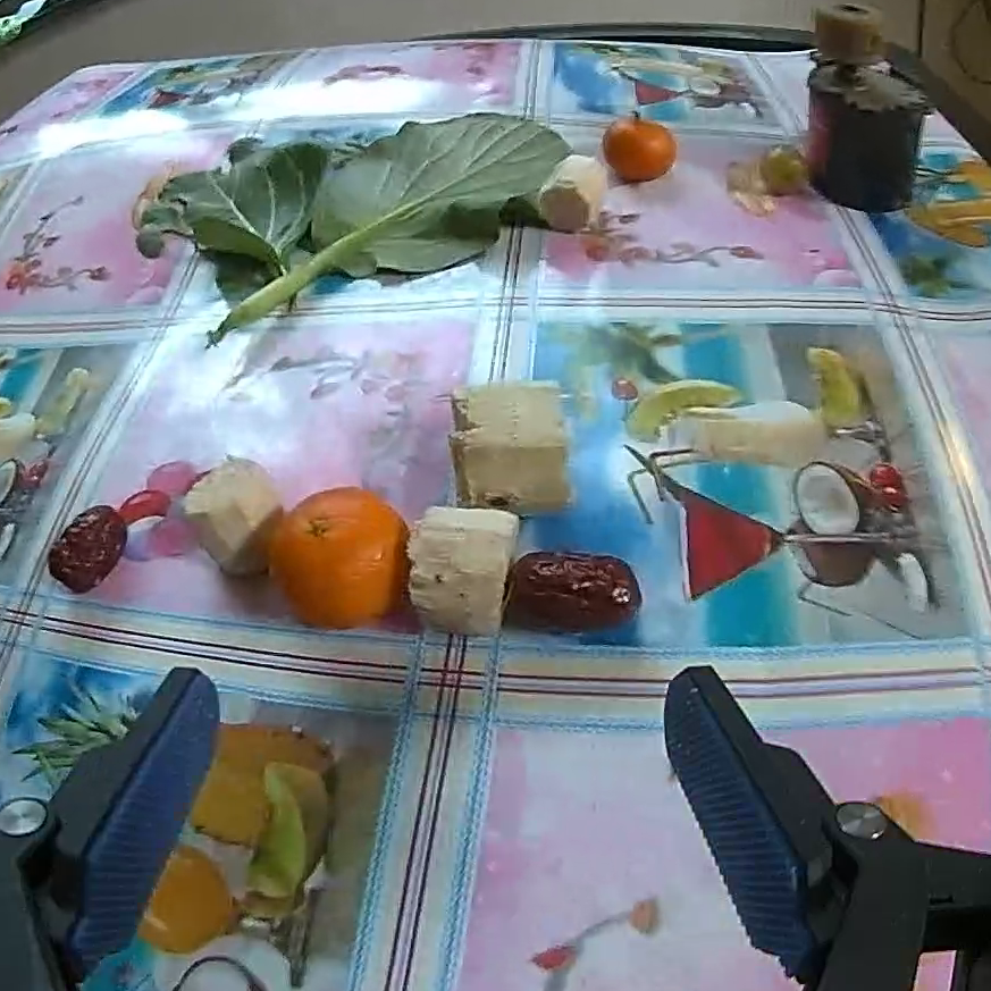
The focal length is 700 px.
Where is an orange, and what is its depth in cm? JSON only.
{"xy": [342, 540], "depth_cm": 16.0}
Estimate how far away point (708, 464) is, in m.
0.186
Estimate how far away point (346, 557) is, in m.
0.159
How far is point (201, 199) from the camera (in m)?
0.308
